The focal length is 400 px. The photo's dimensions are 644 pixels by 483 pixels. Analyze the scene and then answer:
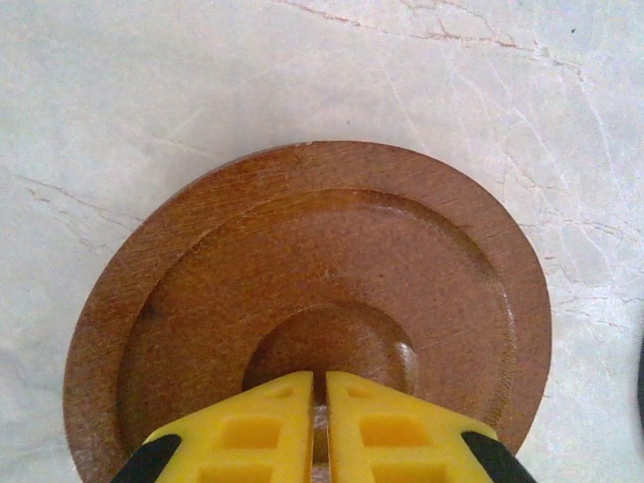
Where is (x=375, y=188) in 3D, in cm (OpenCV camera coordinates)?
(1.2, -1.1, 7.7)

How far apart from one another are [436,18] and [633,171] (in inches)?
2.70

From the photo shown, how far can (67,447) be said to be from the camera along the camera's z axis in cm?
8.6

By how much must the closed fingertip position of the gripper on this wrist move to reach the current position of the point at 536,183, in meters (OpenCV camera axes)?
(0.054, -0.050, 0.005)

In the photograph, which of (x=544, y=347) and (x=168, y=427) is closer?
(x=168, y=427)

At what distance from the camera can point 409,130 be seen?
0.286 feet

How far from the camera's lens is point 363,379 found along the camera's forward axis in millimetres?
83

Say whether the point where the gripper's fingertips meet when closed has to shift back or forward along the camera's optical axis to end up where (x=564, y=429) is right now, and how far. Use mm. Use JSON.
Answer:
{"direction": "forward", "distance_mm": 27}

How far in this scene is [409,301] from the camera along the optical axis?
3.34 inches

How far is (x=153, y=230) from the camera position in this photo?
73mm

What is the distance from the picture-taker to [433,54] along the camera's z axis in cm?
8.5

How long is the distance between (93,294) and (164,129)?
3.5cm

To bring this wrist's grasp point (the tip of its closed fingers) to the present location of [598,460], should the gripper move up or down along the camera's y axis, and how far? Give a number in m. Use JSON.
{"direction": "down", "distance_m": 0.035}

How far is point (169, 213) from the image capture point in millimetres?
73

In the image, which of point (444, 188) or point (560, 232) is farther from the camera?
point (560, 232)

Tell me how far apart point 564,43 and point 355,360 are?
0.09 m

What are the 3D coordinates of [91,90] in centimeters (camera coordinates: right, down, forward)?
(-4.2, -2.8, 7.2)

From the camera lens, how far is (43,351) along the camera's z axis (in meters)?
0.08

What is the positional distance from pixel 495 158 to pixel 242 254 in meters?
0.06

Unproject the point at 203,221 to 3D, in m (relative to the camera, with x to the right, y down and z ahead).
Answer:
(-0.021, -0.004, 0.073)

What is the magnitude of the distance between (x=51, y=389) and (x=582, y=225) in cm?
13.3

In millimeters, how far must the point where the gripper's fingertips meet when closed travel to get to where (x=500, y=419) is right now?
45

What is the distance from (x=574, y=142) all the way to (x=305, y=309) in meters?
0.08

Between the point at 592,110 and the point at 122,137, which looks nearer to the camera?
the point at 122,137

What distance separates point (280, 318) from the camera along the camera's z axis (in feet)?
0.27
